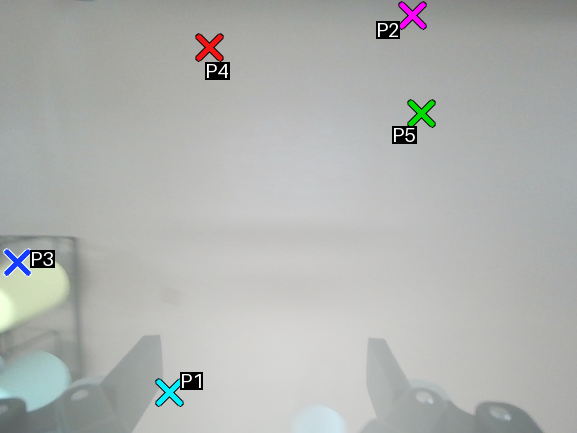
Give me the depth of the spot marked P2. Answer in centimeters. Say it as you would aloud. forty-seven centimetres
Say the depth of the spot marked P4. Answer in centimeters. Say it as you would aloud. forty-eight centimetres
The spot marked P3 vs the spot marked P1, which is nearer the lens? the spot marked P3
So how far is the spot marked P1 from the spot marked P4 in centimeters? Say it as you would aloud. fifty-one centimetres
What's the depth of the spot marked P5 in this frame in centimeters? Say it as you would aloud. forty-eight centimetres
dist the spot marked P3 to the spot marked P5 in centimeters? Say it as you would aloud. fifty-five centimetres
